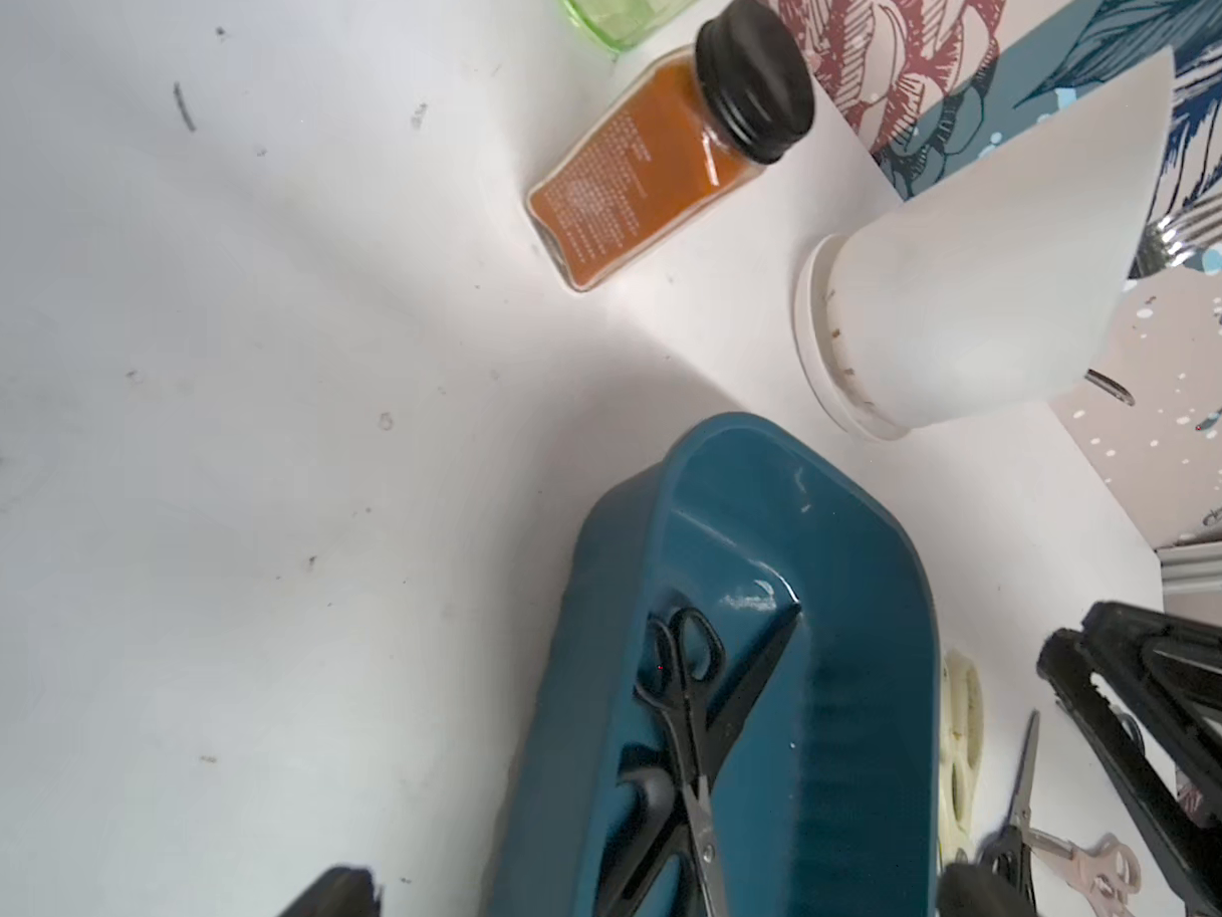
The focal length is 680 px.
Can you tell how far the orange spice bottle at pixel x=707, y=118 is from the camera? Looks like 21.0 cm.
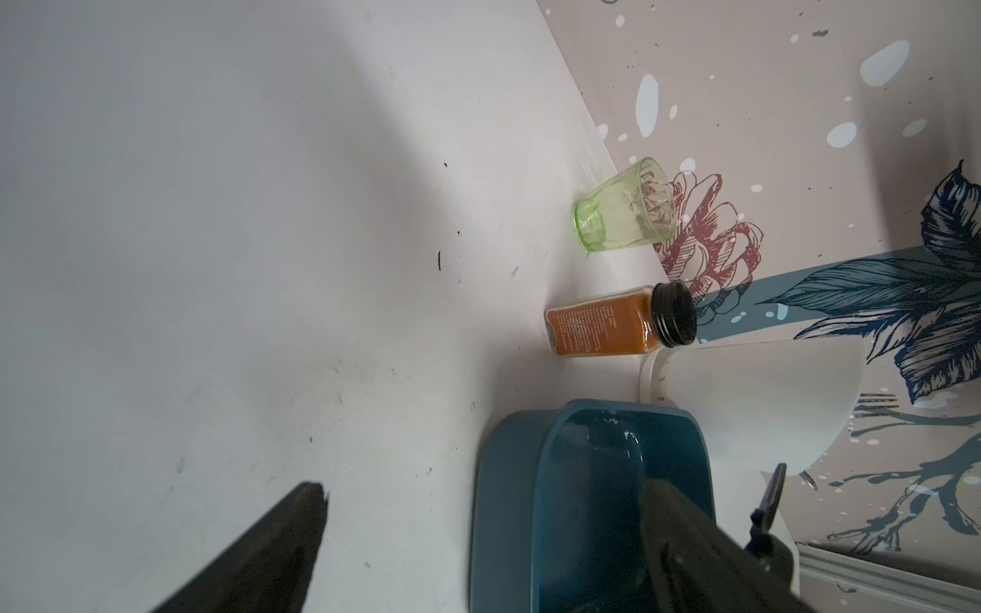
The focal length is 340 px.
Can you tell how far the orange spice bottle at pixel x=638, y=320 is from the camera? Looks like 24.5 cm.
